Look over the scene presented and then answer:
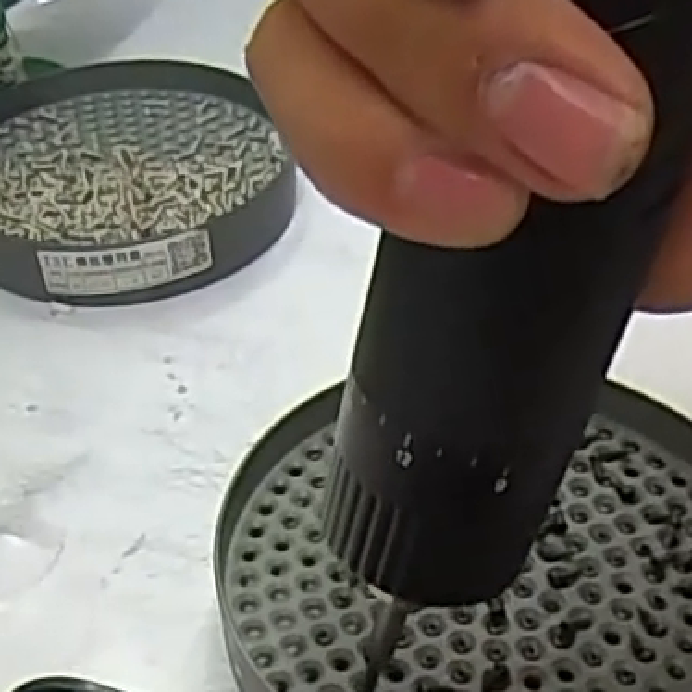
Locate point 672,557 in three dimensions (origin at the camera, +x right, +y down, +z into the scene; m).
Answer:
(0.067, 0.044, 0.228)

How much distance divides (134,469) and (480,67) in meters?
0.17

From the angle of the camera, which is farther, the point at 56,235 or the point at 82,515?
the point at 56,235

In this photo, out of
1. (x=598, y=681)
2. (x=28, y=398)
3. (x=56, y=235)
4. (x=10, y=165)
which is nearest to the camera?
(x=598, y=681)

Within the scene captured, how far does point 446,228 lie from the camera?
0.12 metres

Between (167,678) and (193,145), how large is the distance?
0.642 ft

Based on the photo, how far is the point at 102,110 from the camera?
377 mm

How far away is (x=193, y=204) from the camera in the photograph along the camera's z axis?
0.33 metres

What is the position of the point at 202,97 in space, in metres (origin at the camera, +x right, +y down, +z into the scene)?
(-0.051, -0.087, 0.382)

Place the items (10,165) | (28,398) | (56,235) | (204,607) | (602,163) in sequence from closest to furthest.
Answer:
(602,163) → (204,607) → (28,398) → (56,235) → (10,165)

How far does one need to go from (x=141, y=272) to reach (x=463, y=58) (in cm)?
20.6

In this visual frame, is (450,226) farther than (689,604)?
No

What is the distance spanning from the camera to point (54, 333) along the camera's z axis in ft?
0.99

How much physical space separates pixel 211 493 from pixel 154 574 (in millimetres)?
27

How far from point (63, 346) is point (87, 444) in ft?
0.14

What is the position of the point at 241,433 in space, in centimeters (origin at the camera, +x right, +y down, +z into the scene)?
(-2.7, 2.2, 26.9)

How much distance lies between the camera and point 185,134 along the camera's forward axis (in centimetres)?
36.6

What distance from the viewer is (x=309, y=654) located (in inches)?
8.22

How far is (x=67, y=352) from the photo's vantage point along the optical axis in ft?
0.96

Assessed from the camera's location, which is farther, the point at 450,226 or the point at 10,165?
the point at 10,165

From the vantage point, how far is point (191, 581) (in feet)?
0.77

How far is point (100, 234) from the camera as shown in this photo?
1.030 ft
